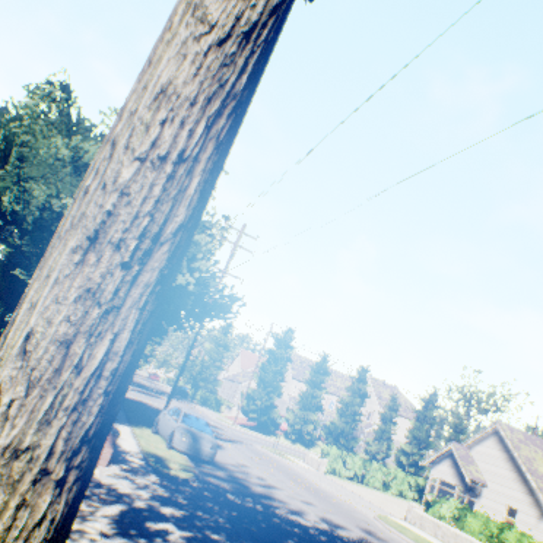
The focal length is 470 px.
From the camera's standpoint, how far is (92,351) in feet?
6.34

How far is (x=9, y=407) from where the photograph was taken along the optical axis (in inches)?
72.0

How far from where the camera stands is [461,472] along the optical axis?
31849 mm

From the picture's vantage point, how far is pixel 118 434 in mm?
13331

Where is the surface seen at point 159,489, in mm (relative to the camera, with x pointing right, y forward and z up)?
(-2916, 12438, -5846)

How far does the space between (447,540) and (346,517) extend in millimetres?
5711

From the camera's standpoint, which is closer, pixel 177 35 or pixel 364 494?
pixel 177 35

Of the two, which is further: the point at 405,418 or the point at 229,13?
the point at 405,418

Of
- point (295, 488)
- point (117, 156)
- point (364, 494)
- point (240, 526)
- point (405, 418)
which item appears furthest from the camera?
point (405, 418)

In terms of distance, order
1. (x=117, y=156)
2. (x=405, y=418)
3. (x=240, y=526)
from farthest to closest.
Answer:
1. (x=405, y=418)
2. (x=240, y=526)
3. (x=117, y=156)

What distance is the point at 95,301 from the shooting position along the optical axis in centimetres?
193

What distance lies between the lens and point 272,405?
5334 cm

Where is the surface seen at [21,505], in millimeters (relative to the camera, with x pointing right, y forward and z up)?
(-914, 1775, -872)

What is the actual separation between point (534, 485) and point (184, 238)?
33145 millimetres

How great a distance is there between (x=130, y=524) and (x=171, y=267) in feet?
29.3

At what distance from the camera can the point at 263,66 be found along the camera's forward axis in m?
2.45

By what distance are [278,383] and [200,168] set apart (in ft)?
167

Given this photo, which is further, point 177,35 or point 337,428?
point 337,428

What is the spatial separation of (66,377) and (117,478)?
12.1 metres

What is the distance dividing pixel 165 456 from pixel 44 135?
1410 cm

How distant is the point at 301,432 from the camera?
5363 centimetres

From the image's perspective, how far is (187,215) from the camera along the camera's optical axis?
216 centimetres

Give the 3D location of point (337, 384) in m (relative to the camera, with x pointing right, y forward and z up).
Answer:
(11.29, 75.96, -19.04)
